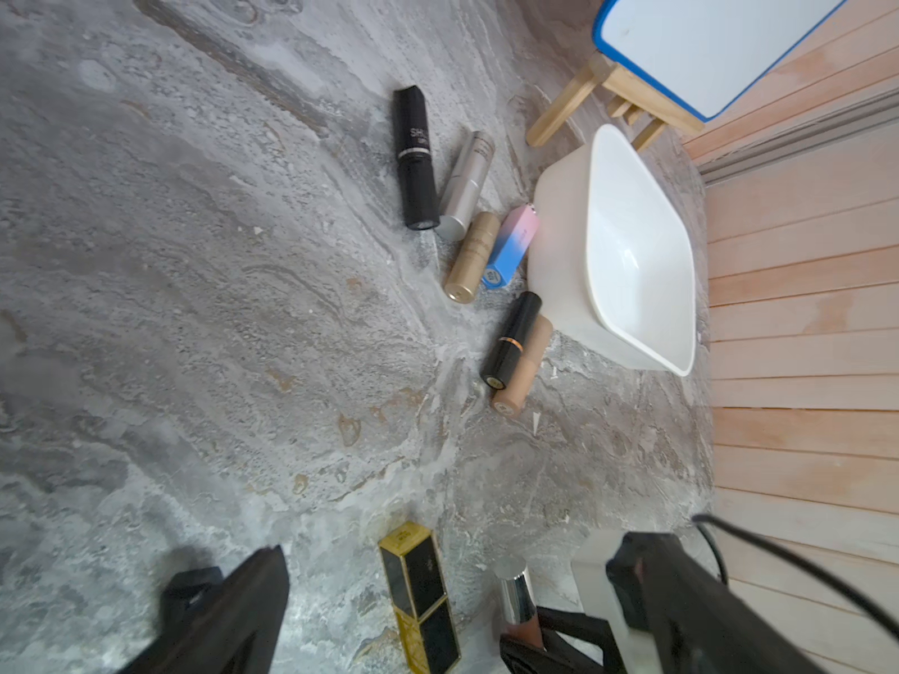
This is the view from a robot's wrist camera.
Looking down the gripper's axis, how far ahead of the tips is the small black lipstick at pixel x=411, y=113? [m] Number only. 0.194
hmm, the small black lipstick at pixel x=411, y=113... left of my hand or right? left
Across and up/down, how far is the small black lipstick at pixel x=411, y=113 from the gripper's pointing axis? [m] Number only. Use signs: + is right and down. [-0.030, -0.101]
